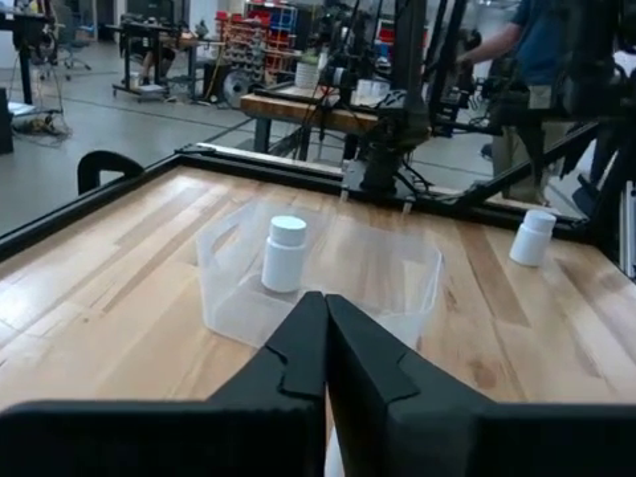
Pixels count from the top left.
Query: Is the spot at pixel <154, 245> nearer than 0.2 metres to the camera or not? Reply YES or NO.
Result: NO
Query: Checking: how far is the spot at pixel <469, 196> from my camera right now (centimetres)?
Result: About 75.0 centimetres
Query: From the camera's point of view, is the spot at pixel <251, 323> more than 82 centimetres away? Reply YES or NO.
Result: NO
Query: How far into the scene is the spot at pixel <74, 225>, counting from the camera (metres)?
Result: About 0.516 metres
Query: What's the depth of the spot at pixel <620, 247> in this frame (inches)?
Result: About 26.6 inches
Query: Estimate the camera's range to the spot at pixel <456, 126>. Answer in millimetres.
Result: About 1782 millimetres
